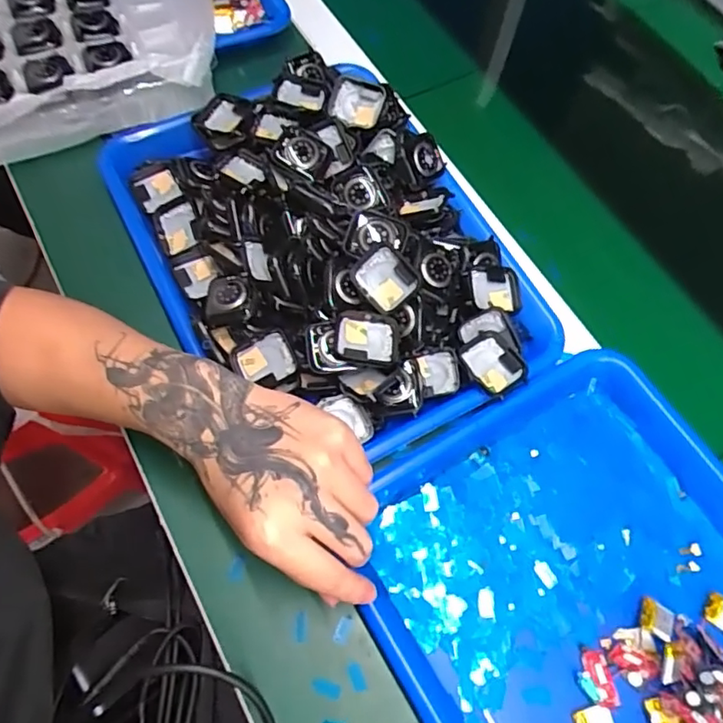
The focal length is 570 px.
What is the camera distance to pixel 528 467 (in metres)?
0.394

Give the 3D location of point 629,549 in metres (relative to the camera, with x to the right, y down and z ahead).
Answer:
(0.177, 0.124, 0.377)

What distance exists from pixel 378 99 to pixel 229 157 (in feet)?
0.423

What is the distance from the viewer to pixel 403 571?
0.366 meters

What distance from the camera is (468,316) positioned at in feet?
1.323

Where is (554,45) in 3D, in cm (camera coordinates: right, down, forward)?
(35.8, -58.5, 106.1)

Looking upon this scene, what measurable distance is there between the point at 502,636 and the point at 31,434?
26.09 inches

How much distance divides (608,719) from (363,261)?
31.8 centimetres

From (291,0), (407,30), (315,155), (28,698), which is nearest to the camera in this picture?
(28,698)

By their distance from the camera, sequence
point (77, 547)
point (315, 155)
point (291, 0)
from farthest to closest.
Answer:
point (291, 0), point (77, 547), point (315, 155)

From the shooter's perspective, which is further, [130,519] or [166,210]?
[130,519]

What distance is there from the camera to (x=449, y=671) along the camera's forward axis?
34.9 cm

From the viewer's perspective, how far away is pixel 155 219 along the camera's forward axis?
44.6 centimetres

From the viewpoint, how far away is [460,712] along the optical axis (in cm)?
34.2

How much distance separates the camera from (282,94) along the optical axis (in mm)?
464

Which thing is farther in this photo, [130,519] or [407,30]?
[407,30]

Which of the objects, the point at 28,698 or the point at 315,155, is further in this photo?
the point at 315,155

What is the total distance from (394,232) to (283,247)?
3.07 inches

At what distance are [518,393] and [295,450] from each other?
7.04 inches

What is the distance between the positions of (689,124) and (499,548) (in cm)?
61.8

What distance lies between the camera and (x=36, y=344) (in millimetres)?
361

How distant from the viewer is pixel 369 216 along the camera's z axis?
0.405 meters

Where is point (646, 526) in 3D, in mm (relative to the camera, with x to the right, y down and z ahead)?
(192, 111, 385)
